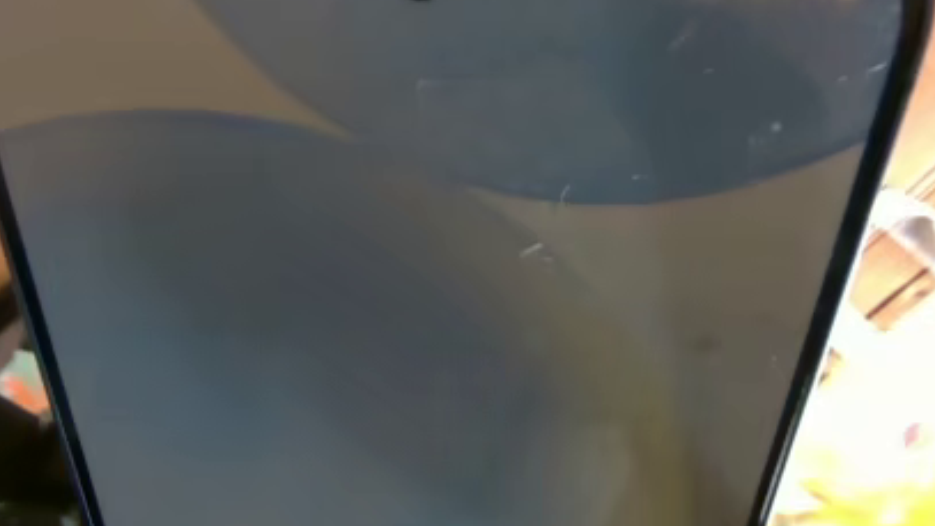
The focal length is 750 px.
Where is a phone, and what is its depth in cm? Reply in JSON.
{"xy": [435, 152], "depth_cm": 6.2}
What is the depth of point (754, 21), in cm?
5.5
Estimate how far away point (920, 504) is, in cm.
114.7
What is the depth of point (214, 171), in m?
0.06
